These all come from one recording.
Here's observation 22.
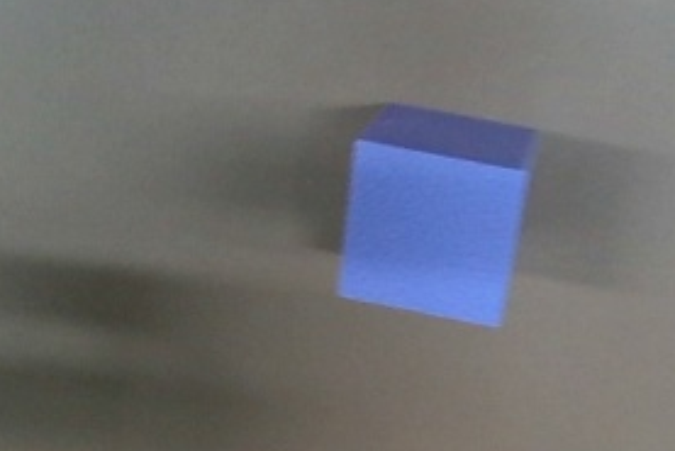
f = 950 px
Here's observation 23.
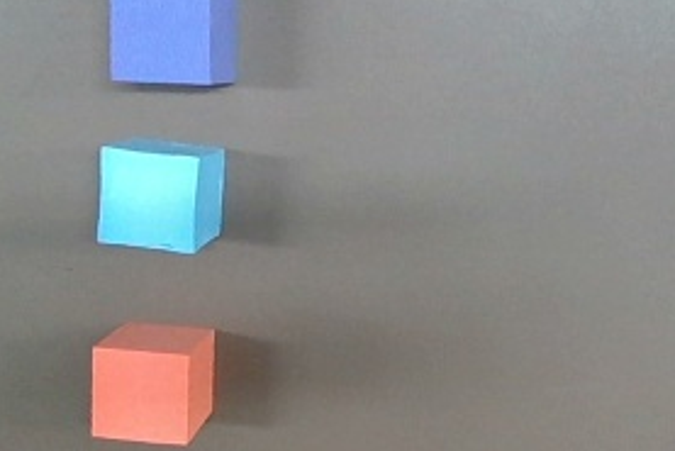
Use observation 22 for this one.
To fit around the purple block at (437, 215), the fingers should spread 6 centimetres.
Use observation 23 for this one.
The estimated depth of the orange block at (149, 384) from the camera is 59 centimetres.
